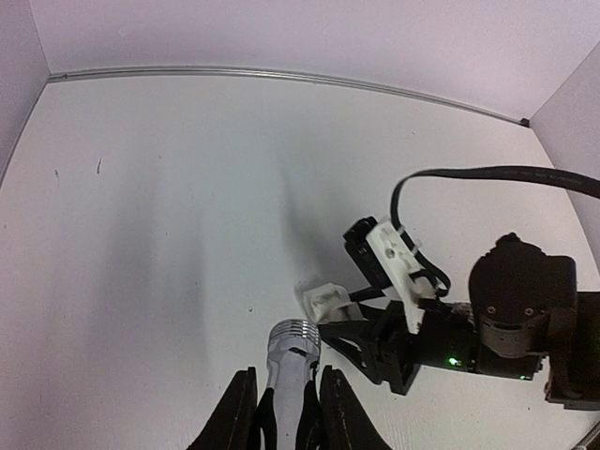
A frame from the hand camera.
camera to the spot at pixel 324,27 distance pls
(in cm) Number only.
47
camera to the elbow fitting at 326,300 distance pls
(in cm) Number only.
32
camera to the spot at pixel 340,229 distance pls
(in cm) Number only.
39
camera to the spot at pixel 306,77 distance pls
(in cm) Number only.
54
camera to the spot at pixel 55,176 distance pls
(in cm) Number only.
34
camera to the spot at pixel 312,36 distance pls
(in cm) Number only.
49
